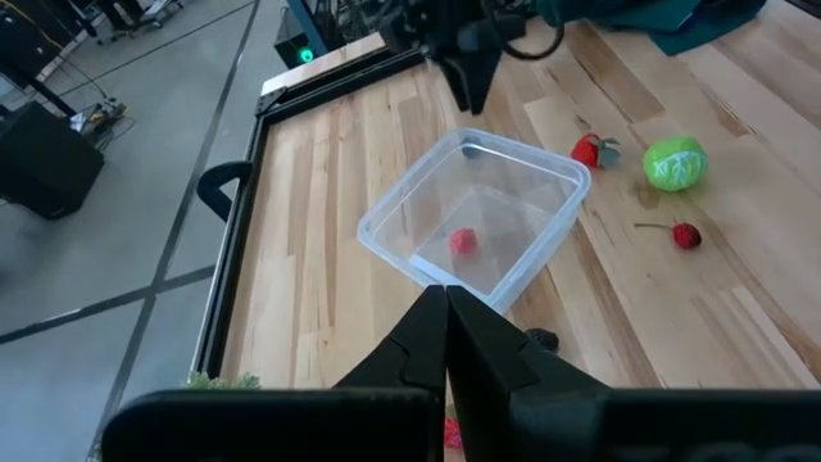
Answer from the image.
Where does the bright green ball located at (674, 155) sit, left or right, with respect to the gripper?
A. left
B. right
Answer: B.
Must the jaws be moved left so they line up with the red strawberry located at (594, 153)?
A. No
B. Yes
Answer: A.
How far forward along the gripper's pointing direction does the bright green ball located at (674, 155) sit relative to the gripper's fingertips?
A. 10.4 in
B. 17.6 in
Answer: A.
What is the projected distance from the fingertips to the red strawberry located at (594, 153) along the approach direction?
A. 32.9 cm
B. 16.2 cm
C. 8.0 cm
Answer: A.
